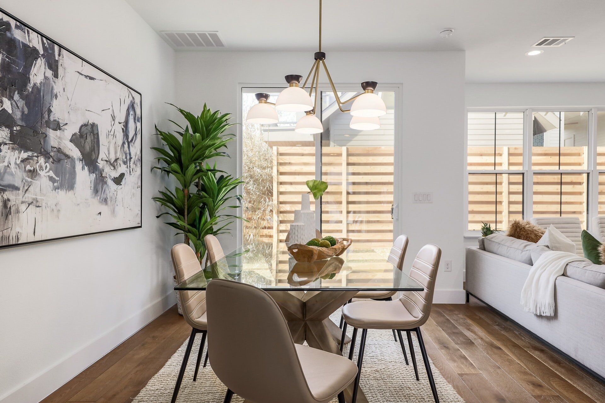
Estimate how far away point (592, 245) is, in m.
2.844
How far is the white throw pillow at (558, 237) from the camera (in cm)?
322.1
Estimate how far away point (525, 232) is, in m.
3.682
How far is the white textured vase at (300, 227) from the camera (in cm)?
221.1
